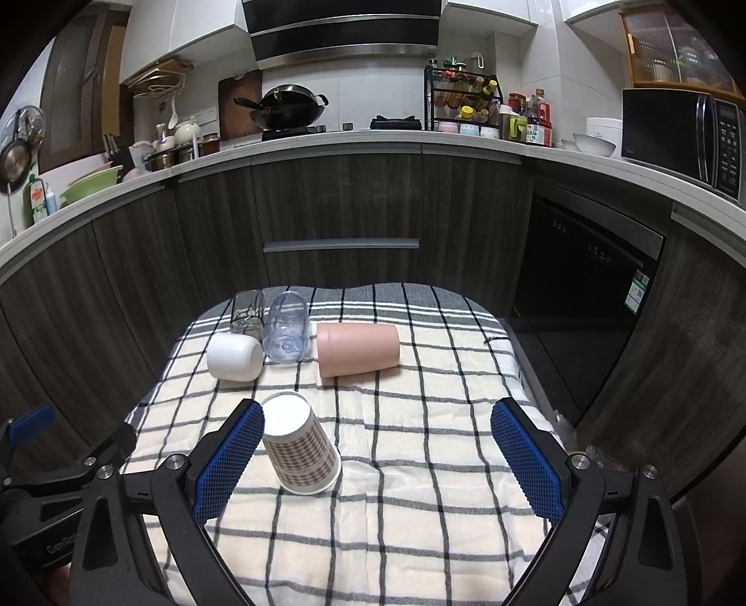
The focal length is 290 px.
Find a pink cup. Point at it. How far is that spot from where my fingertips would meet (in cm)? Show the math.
Where the fingertips would meet: at (380, 399), depth ≈ 12.9 cm
Pink cup: at (350, 348), depth ≈ 35.4 cm
Ahead = object depth − fingertip depth = 35.4 − 12.9 = 22.5 cm
Right of the fingertips ≈ -3.4 cm
Down from the fingertips ≈ -0.2 cm
Straight-line distance = √(ahead² + right² + down²) = √(22.5² + (-3.4)² + (-0.2)²) = 22.8 cm
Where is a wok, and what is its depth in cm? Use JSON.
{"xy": [288, 106], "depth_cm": 83.9}
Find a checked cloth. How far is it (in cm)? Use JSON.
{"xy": [425, 516], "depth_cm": 22.3}
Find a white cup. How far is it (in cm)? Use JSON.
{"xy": [234, 356], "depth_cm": 34.0}
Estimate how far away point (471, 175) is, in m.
0.84
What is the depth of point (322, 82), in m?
1.06
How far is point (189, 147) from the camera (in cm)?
106.0
